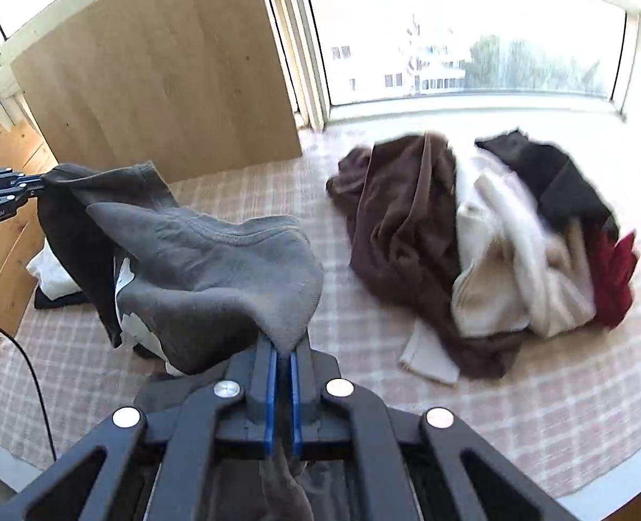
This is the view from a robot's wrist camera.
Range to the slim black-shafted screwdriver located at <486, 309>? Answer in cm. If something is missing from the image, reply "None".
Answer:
None
the point at <151, 369> vs the point at <491, 424>, which is further away
Answer:
The point at <151, 369>.
Camera-to-pink checked cover located at <520, 406> range? Answer in cm. If something is missing from the image, reply "None".
Answer:
Approx. 28.2 centimetres.
